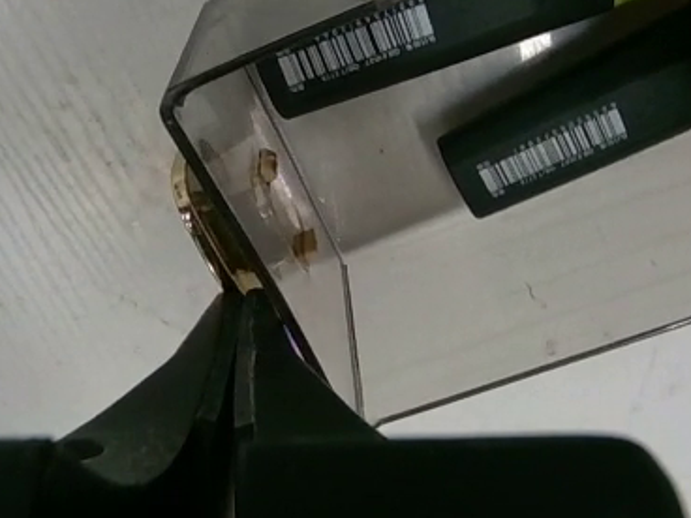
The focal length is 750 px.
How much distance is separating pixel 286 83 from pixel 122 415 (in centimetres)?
9.5

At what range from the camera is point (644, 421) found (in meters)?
0.255

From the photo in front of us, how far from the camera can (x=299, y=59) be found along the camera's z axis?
0.515 feet

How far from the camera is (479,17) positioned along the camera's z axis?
0.503ft

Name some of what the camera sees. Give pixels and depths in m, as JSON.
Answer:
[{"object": "drawer knob", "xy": [198, 211], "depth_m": 0.134}]

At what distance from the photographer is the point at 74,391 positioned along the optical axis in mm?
219

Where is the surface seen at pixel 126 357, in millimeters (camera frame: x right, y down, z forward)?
(-64, 29, 214)

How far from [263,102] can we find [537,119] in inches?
2.50

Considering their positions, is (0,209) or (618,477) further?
(0,209)

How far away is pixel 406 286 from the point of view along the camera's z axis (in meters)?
0.210

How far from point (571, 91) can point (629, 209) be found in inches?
1.96

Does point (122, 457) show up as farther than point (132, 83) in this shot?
No

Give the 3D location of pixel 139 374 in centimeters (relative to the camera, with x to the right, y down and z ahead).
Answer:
(-6.1, 3.4, 21.9)

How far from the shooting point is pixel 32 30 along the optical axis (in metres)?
0.160

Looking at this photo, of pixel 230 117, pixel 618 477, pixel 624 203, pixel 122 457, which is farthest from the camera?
pixel 624 203

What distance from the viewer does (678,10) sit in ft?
0.562

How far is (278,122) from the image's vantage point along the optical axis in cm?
17.9

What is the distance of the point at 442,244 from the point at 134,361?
0.095 meters
